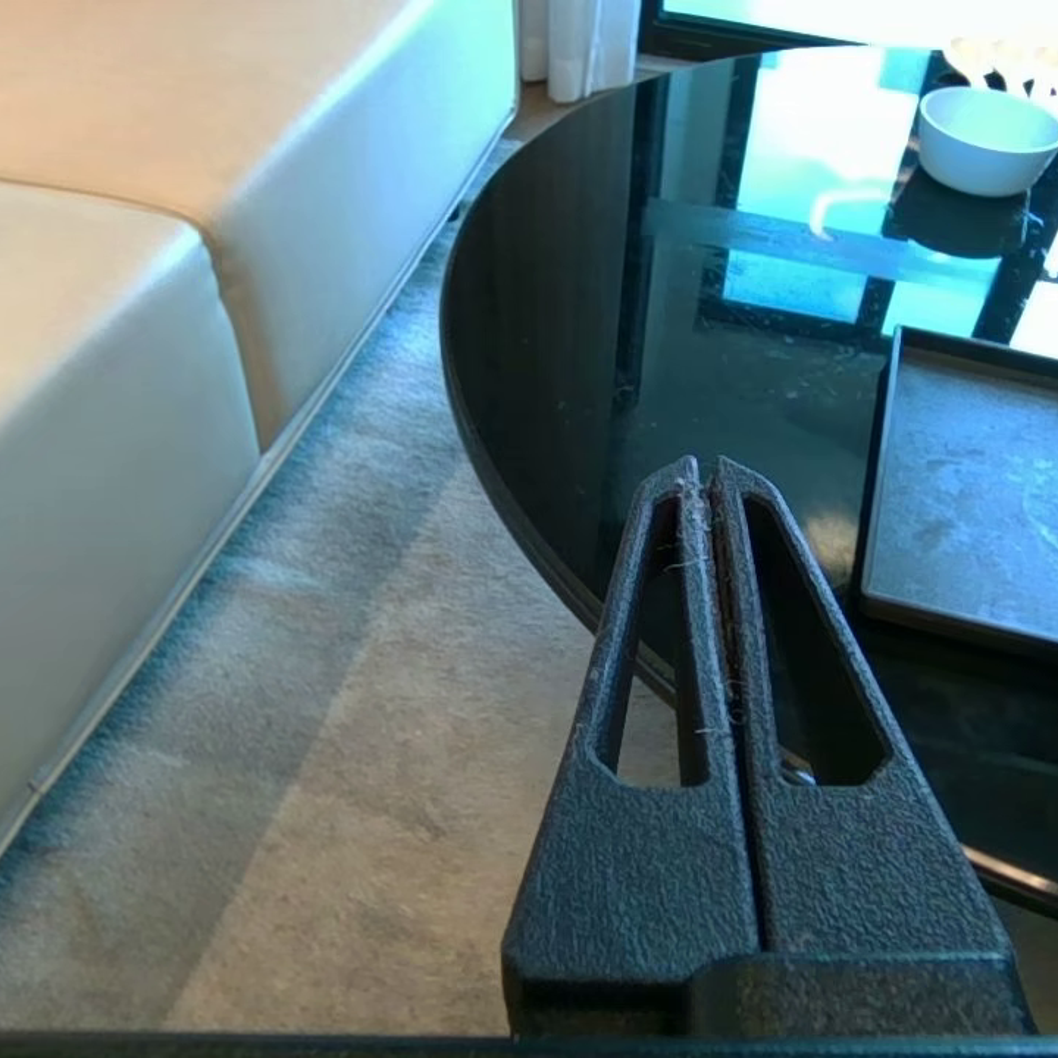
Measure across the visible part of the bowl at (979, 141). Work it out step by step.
True span: about 11.2 cm
Endpoints: (917, 129), (1054, 156)
Apparent span = sqrt((1054 - 917)^2 + (156 - 129)^2) = 140 px
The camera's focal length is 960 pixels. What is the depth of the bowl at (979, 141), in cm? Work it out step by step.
Depth = focal length * true span / apparent span = 960 * 11.2 / 140 = 76.8 cm
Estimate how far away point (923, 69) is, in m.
0.977
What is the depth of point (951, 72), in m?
0.987
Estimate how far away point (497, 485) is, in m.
0.532
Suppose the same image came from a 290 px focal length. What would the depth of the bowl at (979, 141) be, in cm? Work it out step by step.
Depth = focal length * true span / apparent span = 290 * 11.2 / 140 = 23.2 cm
